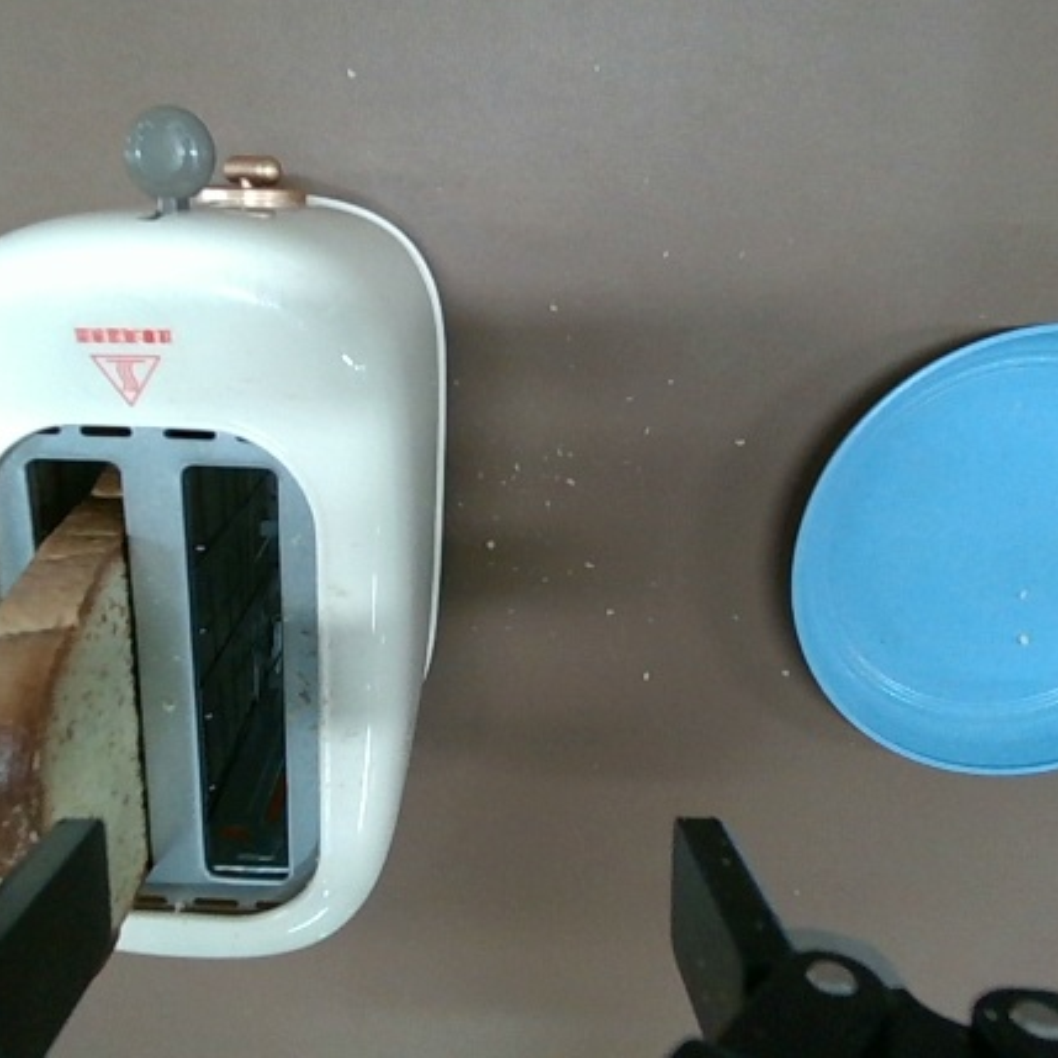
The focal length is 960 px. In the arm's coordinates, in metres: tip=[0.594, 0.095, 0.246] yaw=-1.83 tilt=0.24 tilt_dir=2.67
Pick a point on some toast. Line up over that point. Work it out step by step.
Toast: pixel (53, 706)
Where the gripper would land: (459, 432)
Error right in the picture ≈ -0.081 m
Error up in the picture ≈ -0.003 m
Picture right, in the arm's axes = (cos(yaw), sin(yaw)) = (cos(-1.83), sin(-1.83)) = (-0.256, -0.967)
Picture up, in the arm's axes = (-sin(yaw), cos(yaw)) = (0.967, -0.256)
Move = error right × picture right + error up × picture up = -0.081 × (-0.256, -0.967) + (-0.003) × (0.967, -0.256) = (0.018, 0.079) m
Target = tip + move = (0.594, 0.095) + (0.018, 0.079) = (0.612, 0.174) m
Length of the move = √(0.018² + 0.079²) = 0.081 m
Lined up already (within 0.02 m)? 0.081 ≥ 0.02, so no
